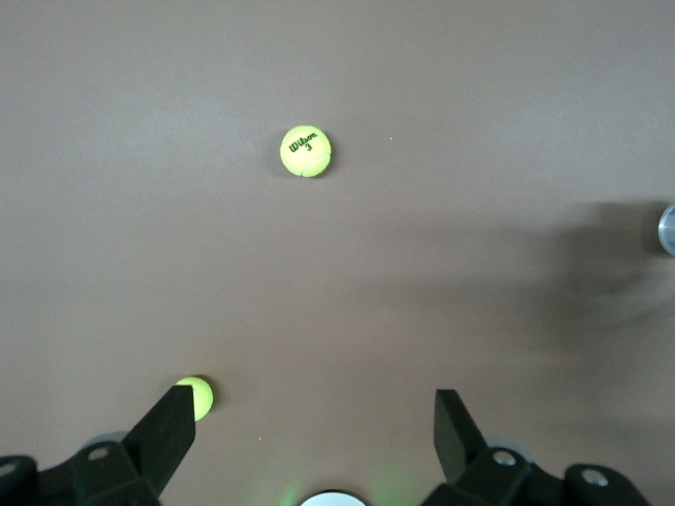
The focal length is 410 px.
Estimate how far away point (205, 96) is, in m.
0.58
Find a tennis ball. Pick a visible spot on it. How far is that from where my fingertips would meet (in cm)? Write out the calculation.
Where the fingertips would meet: pixel (315, 411), depth: about 16.4 cm
Tennis ball: pixel (306, 144), depth: about 53.3 cm
Forward = object depth - fingertip depth = 53.3 - 16.4 = 36.9 cm
Right of the fingertips: about -3.5 cm
Down from the fingertips: about -20.9 cm
Distance = sqrt(forward^2 + right^2 + down^2) = sqrt(36.9^2 + (-3.5)^2 + (-20.9)^2) = 42.6 cm
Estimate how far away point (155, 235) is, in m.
0.62
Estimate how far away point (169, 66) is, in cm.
56.8
